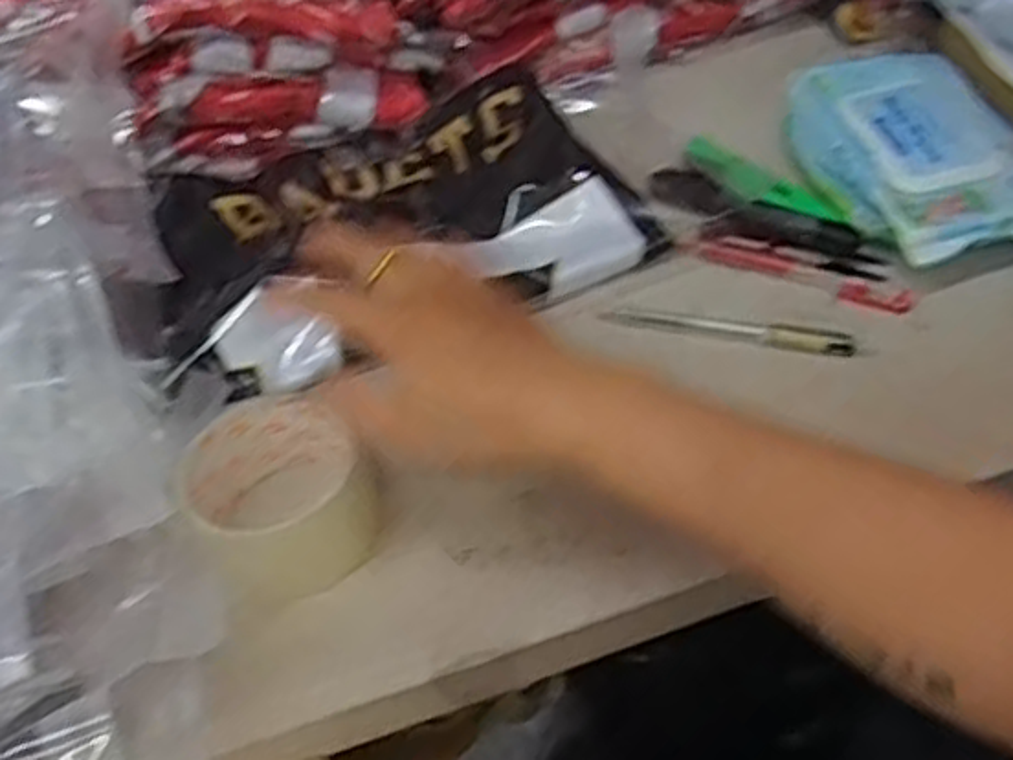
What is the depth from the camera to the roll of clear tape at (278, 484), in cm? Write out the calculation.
Opposite edges: (176, 496), (380, 496)
Actual size across the line of sight ~ 9.5 cm
Size in the image = 380 - 176 = 204 px
Focal length ~ 1040 px
Depth = focal length * actual size / size in the image = 1040 * 9.5 / 204 = 48.4 cm
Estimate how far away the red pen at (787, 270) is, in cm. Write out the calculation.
Opposite edges: (694, 240), (914, 305)
Actual size across the line of sight ~ 12.4 cm
Size in the image = sqrt((914 - 694)**2 + (305 - 240)**2) = 229 px
Depth = focal length * actual size / size in the image = 1040 * 12.4 / 229 = 56.3 cm
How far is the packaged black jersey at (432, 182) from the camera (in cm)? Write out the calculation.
Opposite edges: (160, 386), (663, 227)
Actual size across the line of sight ~ 31.3 cm
Size in the image = sqrt((663 - 160)**2 + (386 - 227)**2) = 528 px
Depth = focal length * actual size / size in the image = 1040 * 31.3 / 528 = 61.7 cm
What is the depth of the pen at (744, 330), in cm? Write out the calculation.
Opposite edges: (602, 312), (857, 349)
Actual size across the line of sight ~ 13.1 cm
Size in the image = sqrt((857 - 602)**2 + (349 - 312)**2) = 258 px
Depth = focal length * actual size / size in the image = 1040 * 13.1 / 258 = 52.8 cm
